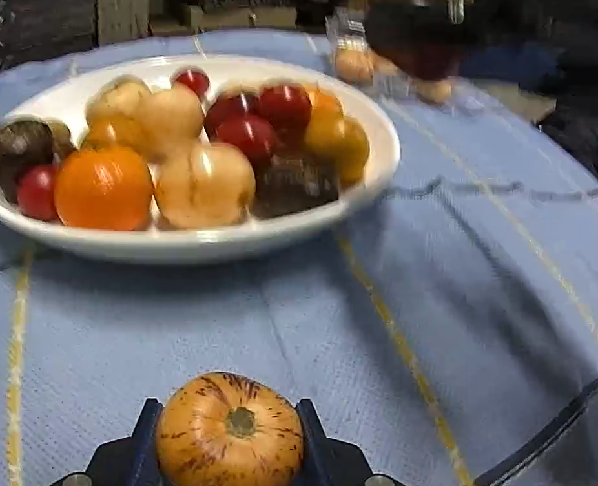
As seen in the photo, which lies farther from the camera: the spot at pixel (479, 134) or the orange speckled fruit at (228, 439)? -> Farther: the spot at pixel (479, 134)
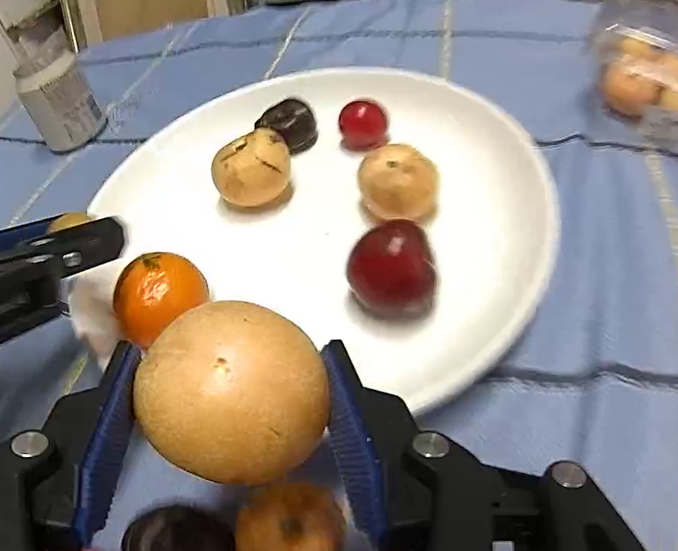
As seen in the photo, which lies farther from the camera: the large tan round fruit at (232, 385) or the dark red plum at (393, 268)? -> Farther: the dark red plum
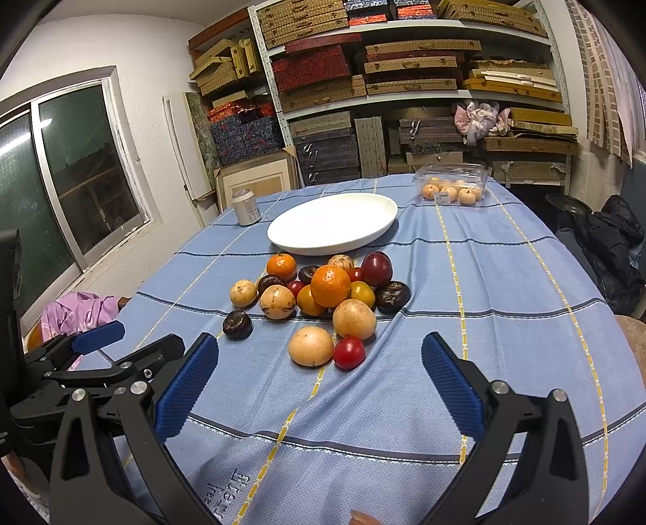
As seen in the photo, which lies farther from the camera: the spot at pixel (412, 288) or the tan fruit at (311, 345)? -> Farther: the spot at pixel (412, 288)
